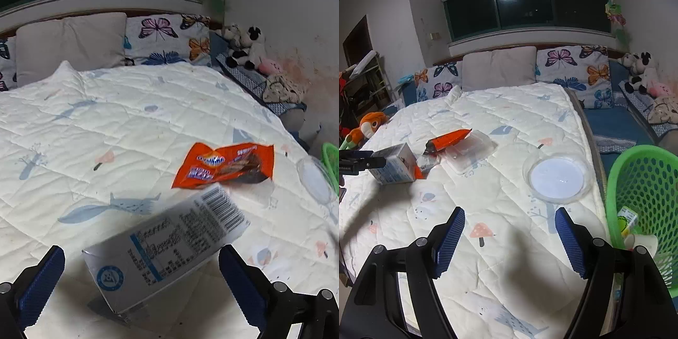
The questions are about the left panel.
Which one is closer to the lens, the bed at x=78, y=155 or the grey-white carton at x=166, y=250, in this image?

The grey-white carton.

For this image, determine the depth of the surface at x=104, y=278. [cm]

8.7 cm.

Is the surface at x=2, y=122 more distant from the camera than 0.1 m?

Yep.

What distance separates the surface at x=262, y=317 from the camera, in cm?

5.6 cm.

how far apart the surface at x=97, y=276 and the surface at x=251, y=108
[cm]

42.2 cm.

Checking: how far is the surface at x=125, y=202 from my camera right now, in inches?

7.5 in.

